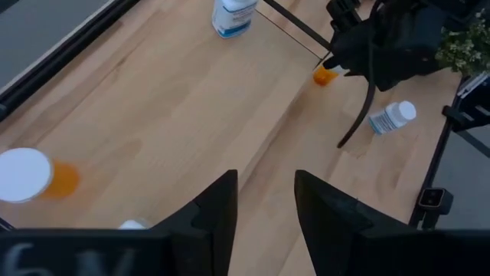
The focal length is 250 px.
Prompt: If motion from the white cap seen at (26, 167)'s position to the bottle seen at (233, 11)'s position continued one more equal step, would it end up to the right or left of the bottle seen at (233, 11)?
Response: Right.

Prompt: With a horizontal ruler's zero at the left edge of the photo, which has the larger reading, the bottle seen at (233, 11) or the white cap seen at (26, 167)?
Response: The bottle.

